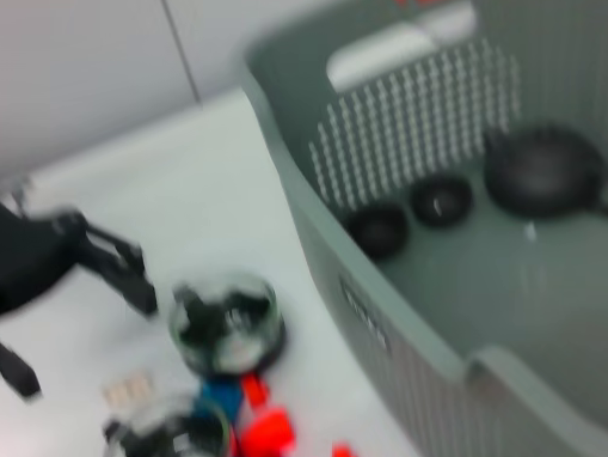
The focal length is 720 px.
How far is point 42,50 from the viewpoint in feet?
2.339

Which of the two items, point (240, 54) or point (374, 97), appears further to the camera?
point (374, 97)

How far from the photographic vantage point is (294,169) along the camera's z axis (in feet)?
1.268

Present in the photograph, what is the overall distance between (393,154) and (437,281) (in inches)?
4.06

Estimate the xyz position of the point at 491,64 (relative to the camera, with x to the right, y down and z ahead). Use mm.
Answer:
(136, -119, 537)

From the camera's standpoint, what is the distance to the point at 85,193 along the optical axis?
708 mm

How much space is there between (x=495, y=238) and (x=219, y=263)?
0.712 ft

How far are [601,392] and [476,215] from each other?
0.171 metres

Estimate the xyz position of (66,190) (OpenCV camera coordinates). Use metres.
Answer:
(-0.237, -0.037, 0.719)

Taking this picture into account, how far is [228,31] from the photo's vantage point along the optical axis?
775 mm

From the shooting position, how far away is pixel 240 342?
461mm

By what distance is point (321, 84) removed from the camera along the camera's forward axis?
48.9 cm

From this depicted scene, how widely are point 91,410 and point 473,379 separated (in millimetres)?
323

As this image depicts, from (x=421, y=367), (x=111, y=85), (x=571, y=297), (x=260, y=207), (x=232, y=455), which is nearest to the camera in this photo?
(x=421, y=367)

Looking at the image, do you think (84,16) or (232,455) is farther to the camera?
(84,16)

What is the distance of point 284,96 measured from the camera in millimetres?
475

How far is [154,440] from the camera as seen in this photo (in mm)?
445

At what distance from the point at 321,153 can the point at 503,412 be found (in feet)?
0.952

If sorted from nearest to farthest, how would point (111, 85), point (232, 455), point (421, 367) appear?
point (421, 367) < point (232, 455) < point (111, 85)

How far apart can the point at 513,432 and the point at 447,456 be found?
0.105m

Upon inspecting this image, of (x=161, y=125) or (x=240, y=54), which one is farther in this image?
(x=161, y=125)

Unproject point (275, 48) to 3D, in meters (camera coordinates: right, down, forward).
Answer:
(-0.018, -0.112, 0.454)

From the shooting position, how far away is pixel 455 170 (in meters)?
0.582
